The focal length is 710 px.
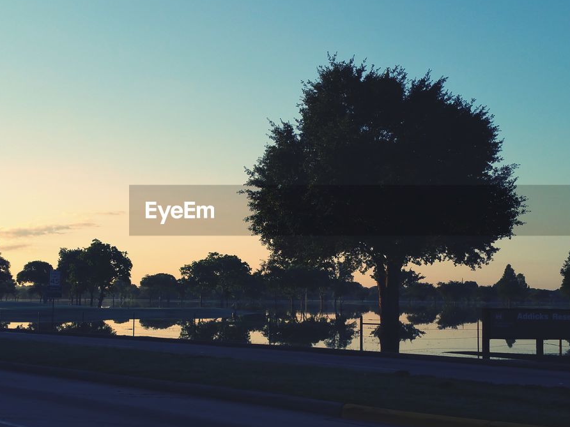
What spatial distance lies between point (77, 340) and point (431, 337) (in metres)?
18.2

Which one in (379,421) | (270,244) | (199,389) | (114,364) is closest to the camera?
(379,421)

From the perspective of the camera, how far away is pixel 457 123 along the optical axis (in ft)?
113

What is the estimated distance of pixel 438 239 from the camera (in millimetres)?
34325

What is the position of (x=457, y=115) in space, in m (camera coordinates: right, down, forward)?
(8.36, -4.79, 34.88)

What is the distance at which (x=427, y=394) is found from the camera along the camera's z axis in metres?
14.4

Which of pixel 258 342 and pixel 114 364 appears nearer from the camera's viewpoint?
pixel 114 364

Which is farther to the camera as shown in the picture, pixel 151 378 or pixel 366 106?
pixel 366 106

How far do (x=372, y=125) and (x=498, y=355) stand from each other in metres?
12.8

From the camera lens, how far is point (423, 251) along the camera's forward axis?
35.7 metres

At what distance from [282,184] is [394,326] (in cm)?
881

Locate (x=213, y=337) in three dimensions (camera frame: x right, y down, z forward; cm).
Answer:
(-406, 701, 3995)

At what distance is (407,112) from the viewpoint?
34.3m

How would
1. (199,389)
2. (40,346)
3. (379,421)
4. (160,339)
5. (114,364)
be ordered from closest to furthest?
1. (379,421)
2. (199,389)
3. (114,364)
4. (40,346)
5. (160,339)

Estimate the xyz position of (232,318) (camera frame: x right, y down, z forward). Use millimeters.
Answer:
(-5315, 10560, 71320)

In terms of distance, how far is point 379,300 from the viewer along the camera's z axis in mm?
37359

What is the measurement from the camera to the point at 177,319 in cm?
6634

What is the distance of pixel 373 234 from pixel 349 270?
8591 mm

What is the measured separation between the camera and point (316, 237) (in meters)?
35.4

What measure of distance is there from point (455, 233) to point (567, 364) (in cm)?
1220

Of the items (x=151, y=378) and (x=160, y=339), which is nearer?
(x=151, y=378)

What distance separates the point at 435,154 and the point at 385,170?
309 cm

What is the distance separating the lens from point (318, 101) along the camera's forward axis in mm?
36185
